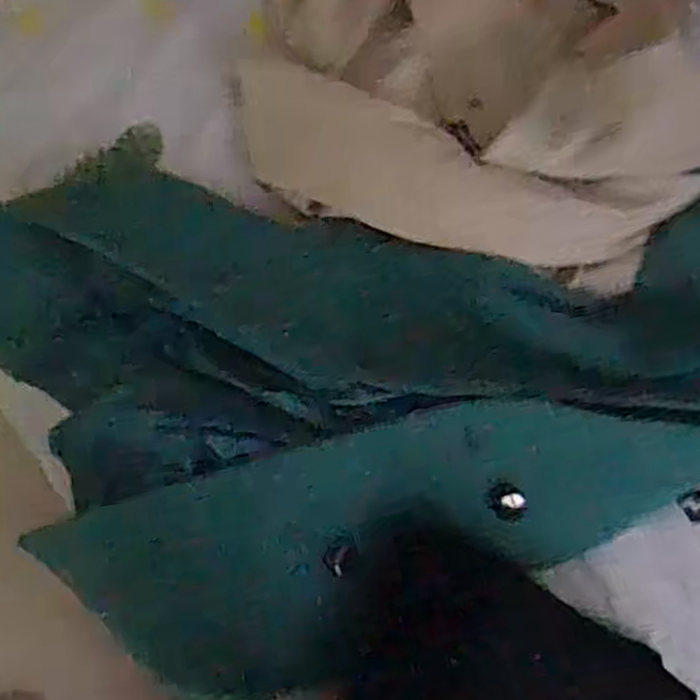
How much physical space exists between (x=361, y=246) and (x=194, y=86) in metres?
0.199

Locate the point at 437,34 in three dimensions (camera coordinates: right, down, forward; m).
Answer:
(0.068, -0.245, 0.639)

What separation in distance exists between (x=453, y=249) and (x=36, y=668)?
3.811ft

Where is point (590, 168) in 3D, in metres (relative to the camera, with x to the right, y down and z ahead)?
(0.172, -0.131, 0.603)

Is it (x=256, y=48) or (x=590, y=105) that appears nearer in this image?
(x=590, y=105)

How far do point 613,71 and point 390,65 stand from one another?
0.537ft

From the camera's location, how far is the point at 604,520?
633 millimetres

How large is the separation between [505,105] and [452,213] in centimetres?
8.5

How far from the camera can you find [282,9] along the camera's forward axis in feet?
2.201

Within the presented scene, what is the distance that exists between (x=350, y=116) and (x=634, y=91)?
8.01 inches

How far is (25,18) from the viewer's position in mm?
650

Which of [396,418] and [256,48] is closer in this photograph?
[396,418]

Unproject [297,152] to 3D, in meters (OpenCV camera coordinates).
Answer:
(-0.041, -0.154, 0.633)

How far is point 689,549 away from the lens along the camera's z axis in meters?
0.659

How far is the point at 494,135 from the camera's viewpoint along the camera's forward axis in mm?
604

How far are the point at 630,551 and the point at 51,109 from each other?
571mm

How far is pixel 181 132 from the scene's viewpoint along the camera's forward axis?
2.123ft

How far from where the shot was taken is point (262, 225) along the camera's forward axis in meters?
0.616

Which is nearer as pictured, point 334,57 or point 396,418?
point 396,418

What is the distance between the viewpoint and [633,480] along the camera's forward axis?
2.083 feet

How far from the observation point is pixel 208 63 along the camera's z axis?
2.170ft
